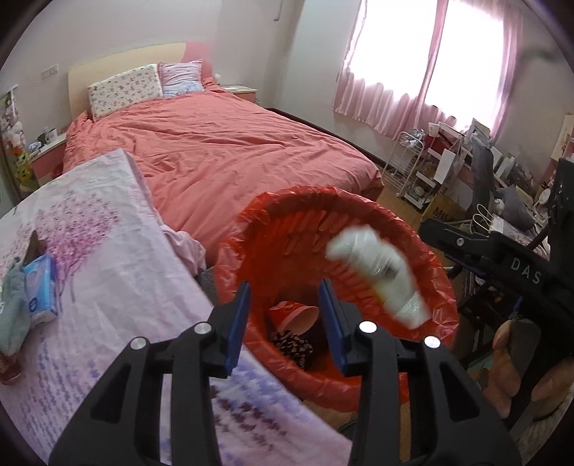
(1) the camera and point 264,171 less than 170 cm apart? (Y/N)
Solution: Y
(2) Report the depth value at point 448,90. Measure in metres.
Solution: approximately 1.218 m
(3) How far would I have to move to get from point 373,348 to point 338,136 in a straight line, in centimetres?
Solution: approximately 266.1 cm
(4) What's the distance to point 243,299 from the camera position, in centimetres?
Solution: approximately 9.9 cm
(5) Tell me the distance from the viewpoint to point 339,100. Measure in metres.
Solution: approximately 2.068 m
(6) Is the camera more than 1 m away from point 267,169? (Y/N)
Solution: N
